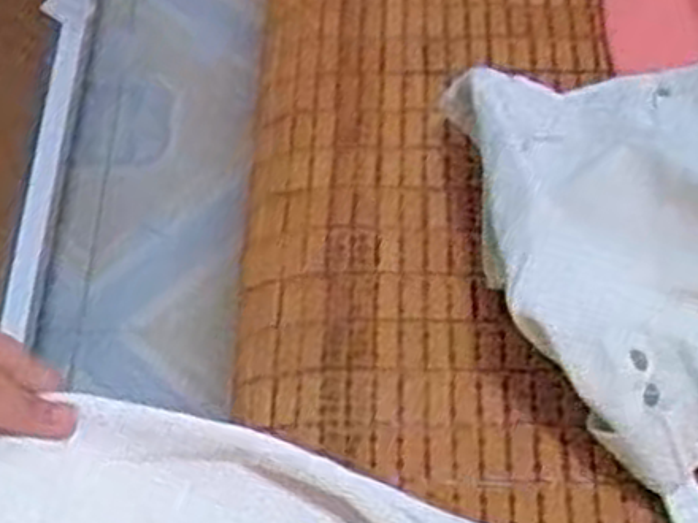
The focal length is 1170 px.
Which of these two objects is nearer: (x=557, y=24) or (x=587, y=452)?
(x=587, y=452)

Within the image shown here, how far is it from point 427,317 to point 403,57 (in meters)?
0.212

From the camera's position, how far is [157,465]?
0.548m

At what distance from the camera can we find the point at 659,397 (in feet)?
1.878

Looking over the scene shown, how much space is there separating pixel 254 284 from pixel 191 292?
64.9cm

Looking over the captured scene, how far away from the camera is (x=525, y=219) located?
60.9 centimetres

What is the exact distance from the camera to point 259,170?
74.0 centimetres

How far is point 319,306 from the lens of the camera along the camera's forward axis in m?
0.667

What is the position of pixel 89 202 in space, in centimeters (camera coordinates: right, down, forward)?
(-30.6, -7.0, 138.8)

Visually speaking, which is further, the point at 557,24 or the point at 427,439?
the point at 557,24

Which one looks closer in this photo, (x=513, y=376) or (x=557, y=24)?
(x=513, y=376)

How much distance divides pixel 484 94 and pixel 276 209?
0.149 metres

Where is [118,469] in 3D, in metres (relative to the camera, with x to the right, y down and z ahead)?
(-0.107, 0.097, 0.543)

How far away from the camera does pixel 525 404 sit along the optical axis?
0.618 meters

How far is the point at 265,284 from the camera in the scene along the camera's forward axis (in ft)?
2.263

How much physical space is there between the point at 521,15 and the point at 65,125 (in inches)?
29.45

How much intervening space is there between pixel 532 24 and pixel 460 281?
0.221 m

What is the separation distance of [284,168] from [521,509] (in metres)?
0.266

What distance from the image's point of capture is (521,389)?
0.624m

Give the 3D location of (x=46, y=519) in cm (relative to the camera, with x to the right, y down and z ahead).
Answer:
(-13.5, 11.5, 52.5)

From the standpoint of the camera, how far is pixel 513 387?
2.050ft
